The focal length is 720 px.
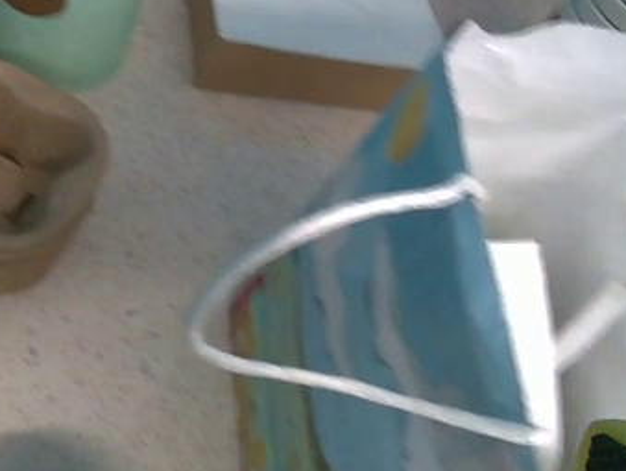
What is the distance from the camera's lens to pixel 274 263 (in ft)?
1.232

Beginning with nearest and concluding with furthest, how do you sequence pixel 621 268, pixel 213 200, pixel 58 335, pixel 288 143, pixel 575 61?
pixel 575 61
pixel 621 268
pixel 58 335
pixel 213 200
pixel 288 143

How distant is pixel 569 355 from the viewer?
0.335 metres

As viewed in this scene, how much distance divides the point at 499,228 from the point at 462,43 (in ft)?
0.546

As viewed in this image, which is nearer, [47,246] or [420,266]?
[420,266]

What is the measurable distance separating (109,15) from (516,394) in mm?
346

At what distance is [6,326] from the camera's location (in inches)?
15.34

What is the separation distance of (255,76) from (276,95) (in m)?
0.030

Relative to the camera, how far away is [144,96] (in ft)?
1.641

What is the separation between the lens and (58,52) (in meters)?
0.438

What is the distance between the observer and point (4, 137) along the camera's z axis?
1.230ft

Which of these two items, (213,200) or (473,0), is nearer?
(213,200)

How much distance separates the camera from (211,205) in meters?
0.482

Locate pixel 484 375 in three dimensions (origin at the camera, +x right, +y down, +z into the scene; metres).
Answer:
(0.043, 0.036, 0.195)

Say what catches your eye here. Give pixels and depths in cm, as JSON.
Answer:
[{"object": "bag", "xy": [447, 377], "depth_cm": 21.1}]

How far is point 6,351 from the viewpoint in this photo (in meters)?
0.384

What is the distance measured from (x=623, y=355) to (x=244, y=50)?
0.983ft

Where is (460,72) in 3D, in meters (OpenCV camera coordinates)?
(0.054, -0.061, 0.274)
